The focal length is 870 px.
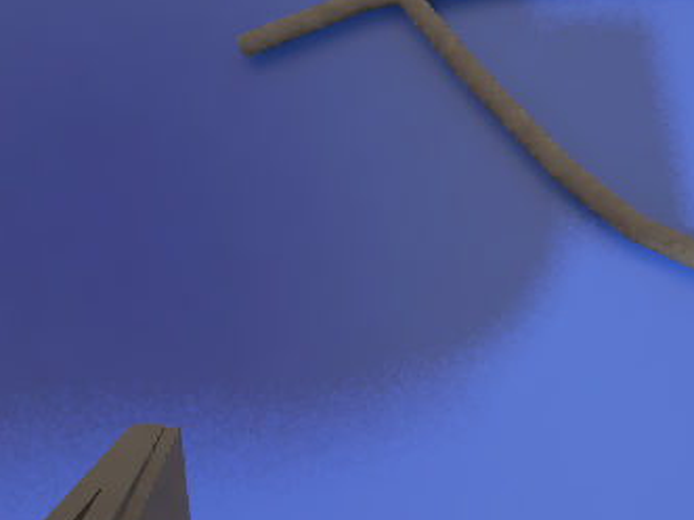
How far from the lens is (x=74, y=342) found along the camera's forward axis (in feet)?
0.653

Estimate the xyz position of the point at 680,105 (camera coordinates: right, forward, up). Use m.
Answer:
(0.074, 0.185, 0.034)

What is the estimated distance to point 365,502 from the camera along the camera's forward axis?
0.551 feet

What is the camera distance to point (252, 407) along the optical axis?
182 mm

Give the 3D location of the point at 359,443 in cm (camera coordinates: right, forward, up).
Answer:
(0.3, 17.3, -3.6)

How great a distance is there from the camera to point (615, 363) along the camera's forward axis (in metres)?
0.166

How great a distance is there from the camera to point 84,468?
186 mm

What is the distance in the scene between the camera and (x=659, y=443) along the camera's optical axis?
0.158m

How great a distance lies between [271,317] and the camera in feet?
0.621

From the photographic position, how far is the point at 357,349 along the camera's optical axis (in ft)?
0.594

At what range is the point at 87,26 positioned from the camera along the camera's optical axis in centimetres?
24.1
